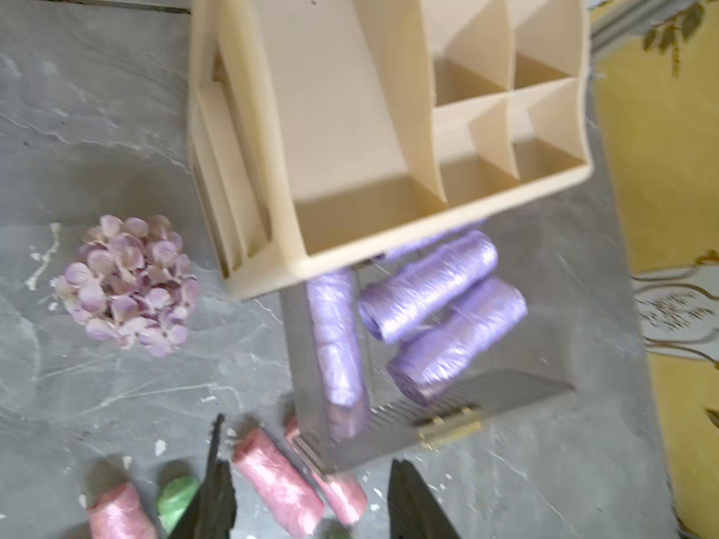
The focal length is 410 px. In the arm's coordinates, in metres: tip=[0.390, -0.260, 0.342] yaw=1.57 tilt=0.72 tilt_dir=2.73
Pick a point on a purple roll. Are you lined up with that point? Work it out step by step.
Purple roll: at (436, 355)
Going straight down, the gripper lands at: (197, 369)
Gap right in the picture ≈ 0.136 m
Gap up in the picture ≈ 0.018 m
Picture right, in the arm's axes = (cos(yaw), sin(yaw)) = (cos(1.57), sin(1.57)) = (0.001, 1.000)
Picture up, in the arm's axes = (-sin(yaw), cos(yaw)) = (-1.000, 0.001)
Move = gap right × picture right + gap up × picture up = 0.136 × (0.001, 1.000) + 0.018 × (-1.000, 0.001) = (-0.018, 0.136) m
Goal = tip + move = (0.390, -0.260) + (-0.018, 0.136) = (0.372, -0.124) m
Distance to move = √((-0.018)² + 0.136²) = 0.137 m
Lined up (within 0.02 m)? 0.137 ≥ 0.02, so no
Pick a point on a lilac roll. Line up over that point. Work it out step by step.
Lilac roll: at (330, 288)
Going straight down, the gripper lands at: (197, 369)
Gap right in the picture ≈ 0.060 m
Gap up in the picture ≈ 0.057 m
Picture right, in the arm's axes = (cos(yaw), sin(yaw)) = (cos(1.57), sin(1.57)) = (0.001, 1.000)
Picture up, in the arm's axes = (-sin(yaw), cos(yaw)) = (-1.000, 0.001)
Move = gap right × picture right + gap up × picture up = 0.060 × (0.001, 1.000) + 0.057 × (-1.000, 0.001) = (-0.057, 0.060) m
Goal = tip + move = (0.390, -0.260) + (-0.057, 0.060) = (0.333, -0.200) m
Distance to move = √((-0.057)² + 0.060²) = 0.083 m
Already lined up (within 0.02 m)? 0.083 ≥ 0.02, so no
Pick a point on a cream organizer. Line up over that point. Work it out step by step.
Cream organizer: at (391, 51)
Going straight down, the gripper lands at: (197, 369)
Gap right in the picture ≈ 0.073 m
Gap up in the picture ≈ 0.169 m
Picture right, in the arm's axes = (cos(yaw), sin(yaw)) = (cos(1.57), sin(1.57)) = (0.001, 1.000)
Picture up, in the arm's axes = (-sin(yaw), cos(yaw)) = (-1.000, 0.001)
Move = gap right × picture right + gap up × picture up = 0.073 × (0.001, 1.000) + 0.169 × (-1.000, 0.001) = (-0.169, 0.073) m
Goal = tip + move = (0.390, -0.260) + (-0.169, 0.073) = (0.221, -0.187) m
Distance to move = √((-0.169)² + 0.073²) = 0.184 m
Already lined up (within 0.02 m)? 0.184 ≥ 0.02, so no
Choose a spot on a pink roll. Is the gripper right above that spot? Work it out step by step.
Pink roll: at (285, 490)
Going straight down, the gripper lands at: (197, 369)
Gap right in the picture ≈ 0.080 m
Gap up in the picture ≈ -0.102 m
Picture right, in the arm's axes = (cos(yaw), sin(yaw)) = (cos(1.57), sin(1.57)) = (0.001, 1.000)
Picture up, in the arm's axes = (-sin(yaw), cos(yaw)) = (-1.000, 0.001)
Move = gap right × picture right + gap up × picture up = 0.080 × (0.001, 1.000) + (-0.102) × (-1.000, 0.001) = (0.102, 0.080) m
Goal = tip + move = (0.390, -0.260) + (0.102, 0.080) = (0.492, -0.180) m
Distance to move = √(0.102² + 0.080²) = 0.130 m
Lined up (within 0.02 m)? 0.130 ≥ 0.02, so no
